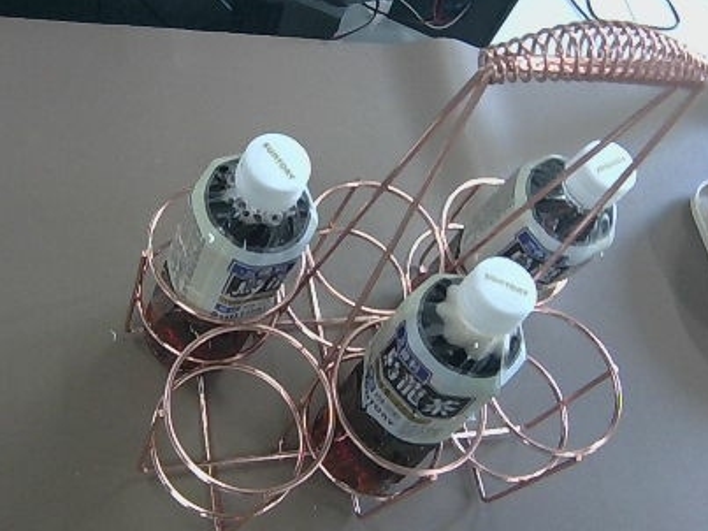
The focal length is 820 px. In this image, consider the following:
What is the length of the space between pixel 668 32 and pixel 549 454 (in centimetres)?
66.8

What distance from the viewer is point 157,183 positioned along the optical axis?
1.889ft

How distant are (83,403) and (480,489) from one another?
26.2 centimetres

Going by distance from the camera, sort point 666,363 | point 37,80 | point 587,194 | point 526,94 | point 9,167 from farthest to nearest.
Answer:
point 526,94 > point 666,363 > point 37,80 > point 9,167 > point 587,194

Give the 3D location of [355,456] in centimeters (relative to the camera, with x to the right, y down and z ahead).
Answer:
(0.1, 10.3, 44.6)

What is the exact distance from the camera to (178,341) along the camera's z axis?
0.467 meters

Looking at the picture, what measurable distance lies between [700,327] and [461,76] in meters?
0.287

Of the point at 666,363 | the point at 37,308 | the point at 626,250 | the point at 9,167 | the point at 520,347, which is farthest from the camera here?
the point at 626,250

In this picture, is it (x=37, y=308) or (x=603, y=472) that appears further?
(x=603, y=472)

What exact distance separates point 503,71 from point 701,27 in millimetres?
902

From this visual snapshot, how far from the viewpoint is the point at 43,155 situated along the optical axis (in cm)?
55.6

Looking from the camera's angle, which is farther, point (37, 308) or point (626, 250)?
point (626, 250)

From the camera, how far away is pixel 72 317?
1.677 ft

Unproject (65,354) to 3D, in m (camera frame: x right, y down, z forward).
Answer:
(-0.179, 0.055, 0.499)

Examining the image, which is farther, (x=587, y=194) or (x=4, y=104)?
(x=4, y=104)

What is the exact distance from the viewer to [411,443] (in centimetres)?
42.9

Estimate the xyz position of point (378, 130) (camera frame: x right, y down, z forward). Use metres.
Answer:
(0.020, -0.109, 0.666)

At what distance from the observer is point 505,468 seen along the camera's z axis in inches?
22.20

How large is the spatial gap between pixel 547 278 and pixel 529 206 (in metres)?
0.066

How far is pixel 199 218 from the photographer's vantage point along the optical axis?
367 millimetres

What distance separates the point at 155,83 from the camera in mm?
615

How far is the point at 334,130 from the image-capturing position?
2.137 ft

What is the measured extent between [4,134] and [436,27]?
1.539ft
